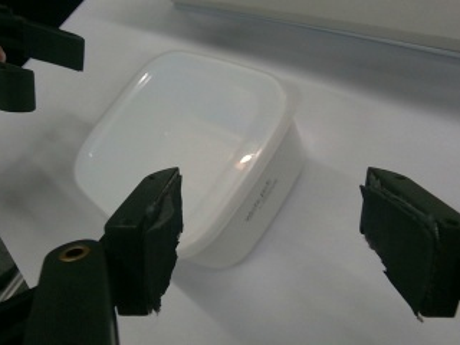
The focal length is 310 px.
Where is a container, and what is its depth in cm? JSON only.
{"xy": [197, 118], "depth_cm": 17.3}
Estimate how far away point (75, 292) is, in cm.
6.0
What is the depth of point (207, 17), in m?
0.324
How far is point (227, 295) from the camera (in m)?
0.191
